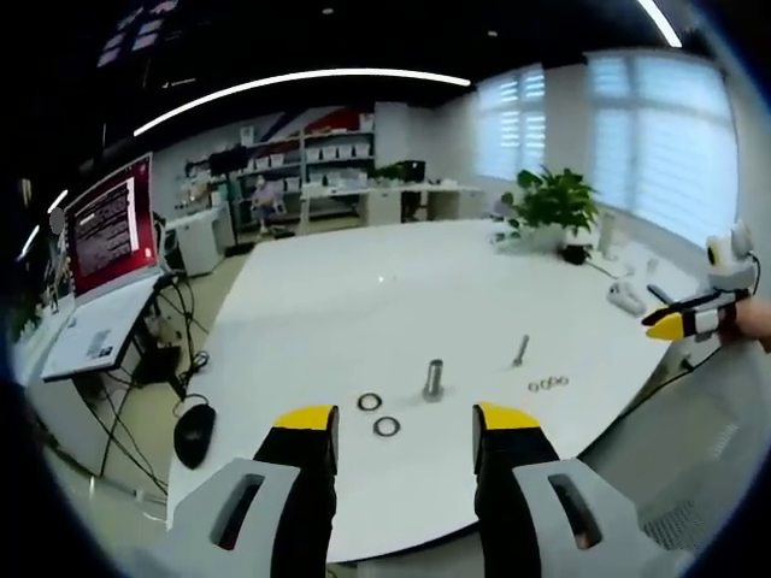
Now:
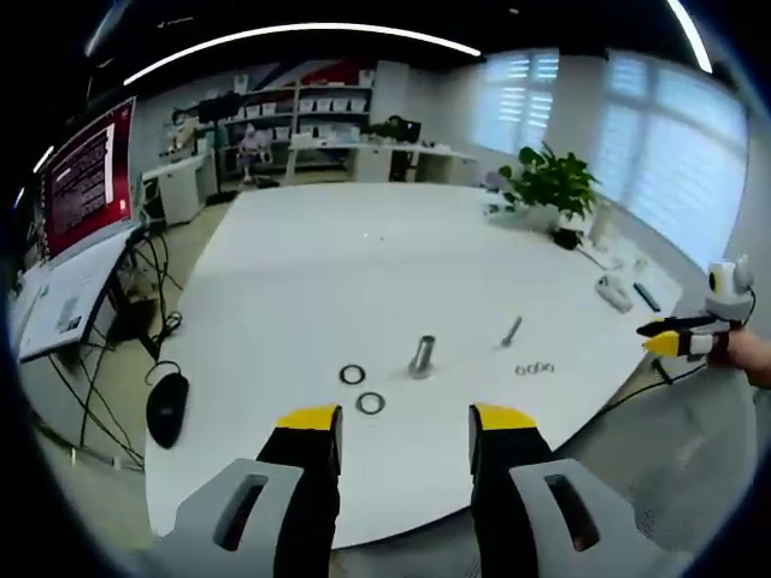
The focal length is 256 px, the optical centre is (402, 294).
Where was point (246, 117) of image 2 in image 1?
[256, 169]
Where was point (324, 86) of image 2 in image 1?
[327, 133]
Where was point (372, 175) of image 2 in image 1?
[384, 218]
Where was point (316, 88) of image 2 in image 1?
[319, 136]
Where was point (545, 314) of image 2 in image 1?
[555, 330]
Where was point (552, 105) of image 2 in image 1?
[546, 123]
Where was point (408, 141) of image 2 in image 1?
[415, 181]
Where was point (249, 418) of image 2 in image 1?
hidden
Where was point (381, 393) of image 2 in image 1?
[396, 417]
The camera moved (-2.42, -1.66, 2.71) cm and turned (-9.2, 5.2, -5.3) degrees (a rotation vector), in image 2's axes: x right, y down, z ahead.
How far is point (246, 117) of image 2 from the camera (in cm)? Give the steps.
In image 1: (256, 169)
Lens distortion: too large to triangulate
Estimated depth: about 323.4 cm
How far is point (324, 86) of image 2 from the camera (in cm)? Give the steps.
In image 1: (327, 133)
Lens distortion: too large to triangulate
Estimated depth: about 343.2 cm
